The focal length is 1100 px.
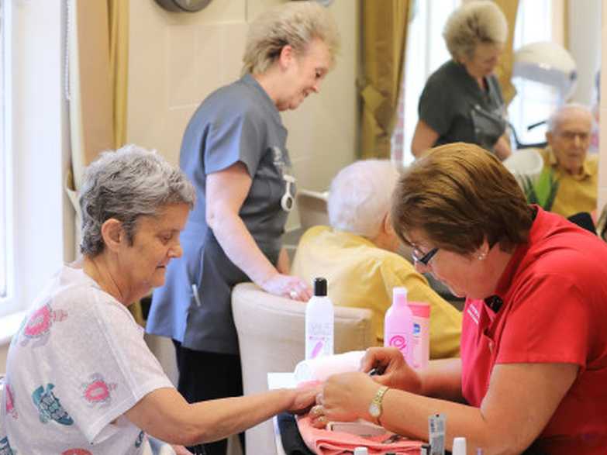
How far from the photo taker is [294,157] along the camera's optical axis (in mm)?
4230

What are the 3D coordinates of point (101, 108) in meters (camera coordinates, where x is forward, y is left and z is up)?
(3.20, 0.59, 0.34)

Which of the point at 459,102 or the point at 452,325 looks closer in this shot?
the point at 452,325

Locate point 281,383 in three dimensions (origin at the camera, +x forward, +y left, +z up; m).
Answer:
(2.34, 0.05, -0.33)

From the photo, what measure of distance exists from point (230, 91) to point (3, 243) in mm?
824

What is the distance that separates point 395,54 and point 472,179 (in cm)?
246

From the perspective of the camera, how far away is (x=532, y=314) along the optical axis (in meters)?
1.77

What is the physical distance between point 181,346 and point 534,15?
5.21ft

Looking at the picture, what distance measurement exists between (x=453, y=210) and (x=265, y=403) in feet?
1.73

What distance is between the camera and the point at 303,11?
10.3 ft

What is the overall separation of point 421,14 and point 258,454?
177 cm

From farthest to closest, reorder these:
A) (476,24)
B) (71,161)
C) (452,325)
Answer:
1. (476,24)
2. (71,161)
3. (452,325)

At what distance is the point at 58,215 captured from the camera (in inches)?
127

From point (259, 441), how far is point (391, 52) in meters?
1.79

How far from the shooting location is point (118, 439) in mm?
1956

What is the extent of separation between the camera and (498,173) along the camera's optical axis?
1825 mm

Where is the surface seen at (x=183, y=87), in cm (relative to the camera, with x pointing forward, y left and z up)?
(373, 41, 47)

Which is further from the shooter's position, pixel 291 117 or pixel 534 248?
pixel 291 117

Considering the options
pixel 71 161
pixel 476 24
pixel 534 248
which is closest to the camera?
pixel 534 248

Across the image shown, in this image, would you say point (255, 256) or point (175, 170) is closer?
point (175, 170)

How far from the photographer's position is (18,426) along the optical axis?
1.94 metres

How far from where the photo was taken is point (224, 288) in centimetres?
314

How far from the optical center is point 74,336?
6.20ft
